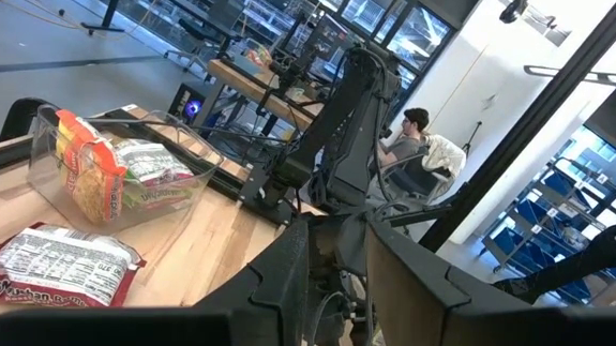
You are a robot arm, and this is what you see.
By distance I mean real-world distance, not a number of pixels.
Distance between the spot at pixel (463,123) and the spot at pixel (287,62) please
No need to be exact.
Roughly 3.2 m.
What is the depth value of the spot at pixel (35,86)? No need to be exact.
Roughly 2.2 m.
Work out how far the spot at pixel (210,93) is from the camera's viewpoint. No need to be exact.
Roughly 2.1 m.
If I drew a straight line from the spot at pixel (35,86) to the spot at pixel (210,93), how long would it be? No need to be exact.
Roughly 1.2 m.
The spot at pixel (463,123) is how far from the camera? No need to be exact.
Roughly 4.4 m.
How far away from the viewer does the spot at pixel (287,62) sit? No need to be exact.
Roughly 2.0 m.
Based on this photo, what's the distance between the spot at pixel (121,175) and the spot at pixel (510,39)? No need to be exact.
Roughly 4.8 m.
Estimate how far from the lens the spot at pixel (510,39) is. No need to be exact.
Roughly 4.1 m.
